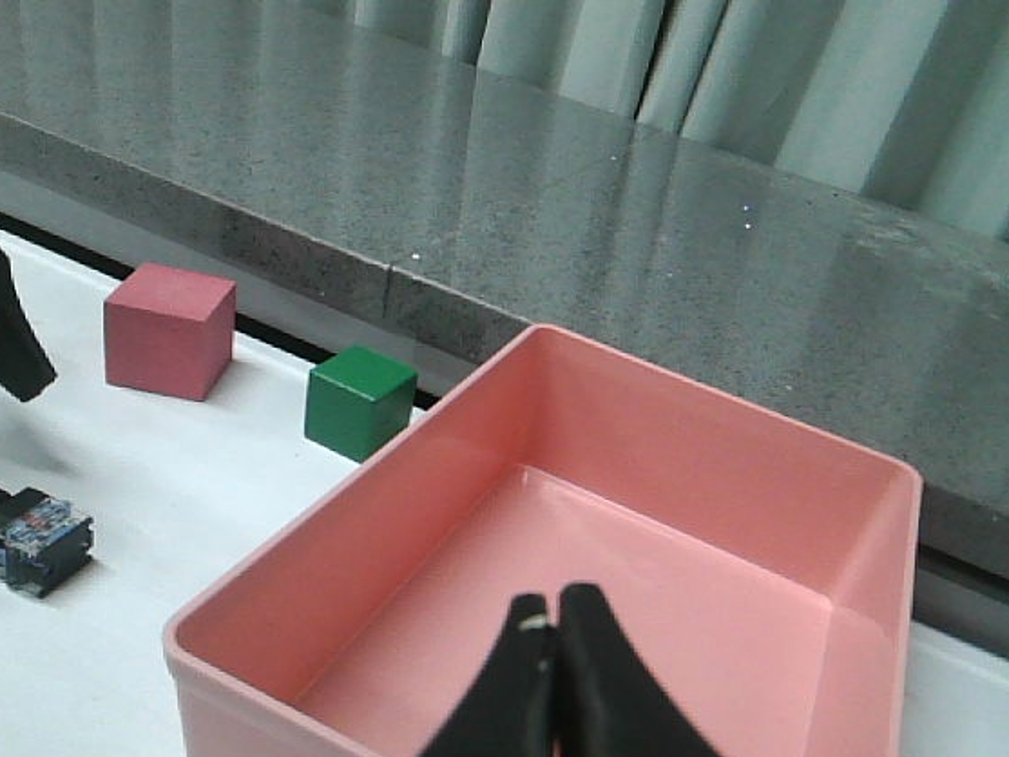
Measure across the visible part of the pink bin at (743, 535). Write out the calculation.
Real size ≈ 29.6 cm
Edge pixels: (200, 596), (910, 596)
Apparent size = 910 − 200 = 710 px
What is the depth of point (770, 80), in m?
1.08
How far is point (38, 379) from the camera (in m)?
0.46
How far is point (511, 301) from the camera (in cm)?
57.8
